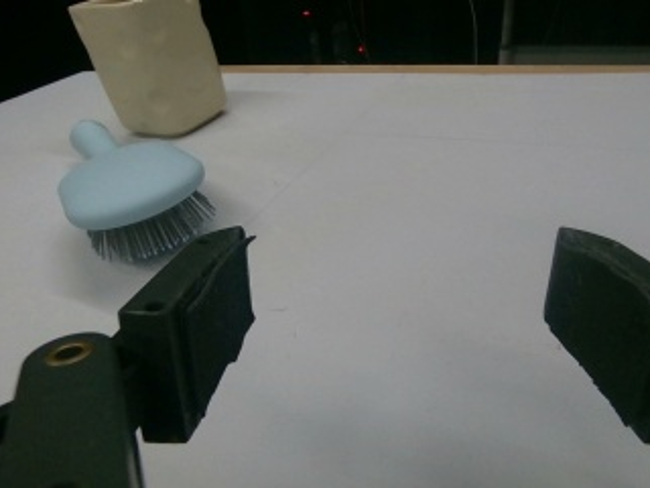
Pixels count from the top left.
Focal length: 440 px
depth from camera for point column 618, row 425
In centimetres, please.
Roughly 12.8 centimetres from the viewpoint.
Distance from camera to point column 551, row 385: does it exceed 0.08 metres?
Yes.
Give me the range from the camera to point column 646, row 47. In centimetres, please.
I'd say 129.6 centimetres.
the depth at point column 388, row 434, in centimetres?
That's 14.2 centimetres.
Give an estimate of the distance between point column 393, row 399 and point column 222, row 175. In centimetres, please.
Roughly 21.9 centimetres in a straight line.
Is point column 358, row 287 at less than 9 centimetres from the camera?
No.
